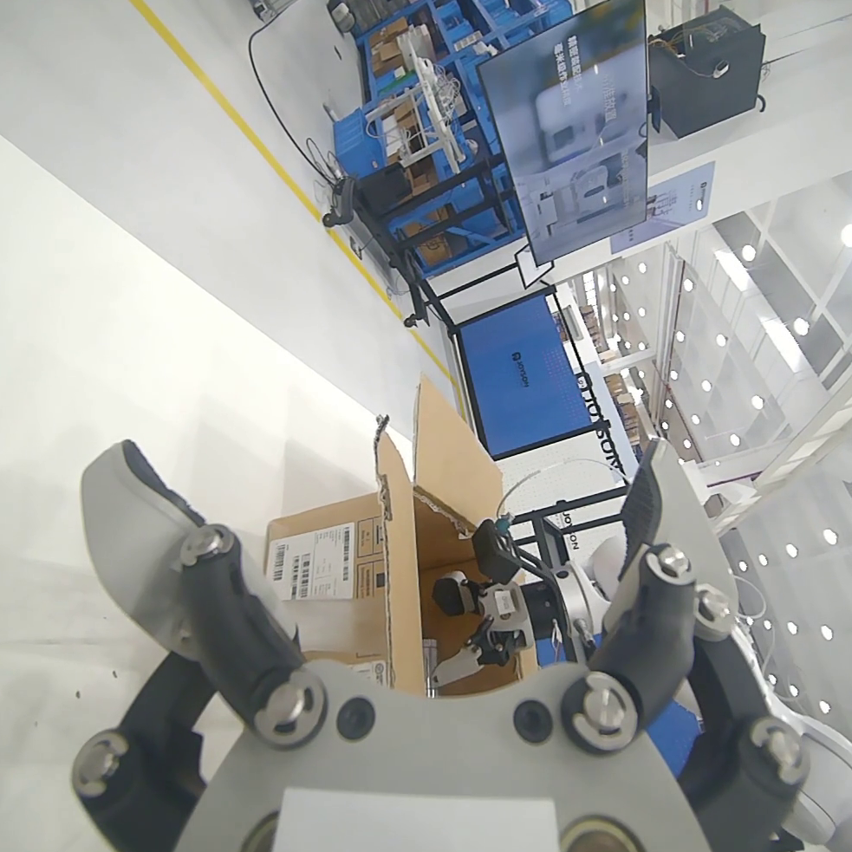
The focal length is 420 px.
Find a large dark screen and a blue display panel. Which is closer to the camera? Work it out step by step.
Large dark screen: pixel (574, 127), depth ≈ 218.8 cm
Blue display panel: pixel (522, 370), depth ≈ 379.2 cm
Comparison: 218.8 < 379.2
Closer to the camera: large dark screen
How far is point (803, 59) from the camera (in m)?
2.764
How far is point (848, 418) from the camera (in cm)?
415.8
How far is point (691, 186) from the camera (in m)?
3.110
